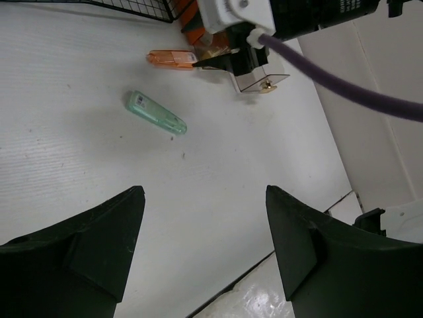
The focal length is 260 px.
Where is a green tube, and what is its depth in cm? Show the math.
Position in the image: (157, 114)
Endpoints: (125, 95), (185, 132)
Apparent size = √((185 − 125)² + (132 − 95)²) = 70 px
Actual size ≈ 9.0 cm
Depth = focal length × actual size ÷ apparent size = 260 × 9.0 ÷ 70 = 33.4 cm
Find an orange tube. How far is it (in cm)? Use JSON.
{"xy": [170, 59], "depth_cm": 36.7}
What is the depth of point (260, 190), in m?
0.442
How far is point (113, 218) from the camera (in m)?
0.106
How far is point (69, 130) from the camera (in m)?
0.258
